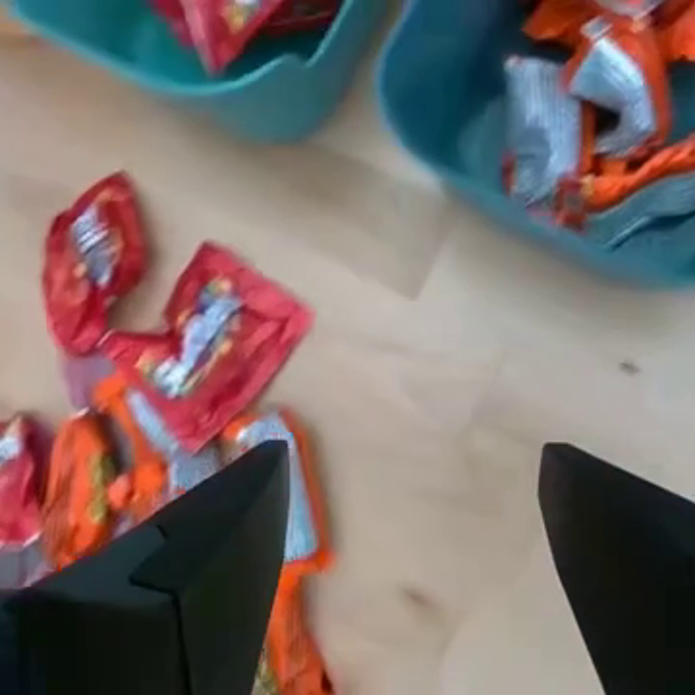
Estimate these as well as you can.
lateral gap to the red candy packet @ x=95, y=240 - 14 centimetres to the left.
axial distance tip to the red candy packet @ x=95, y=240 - 20 centimetres.
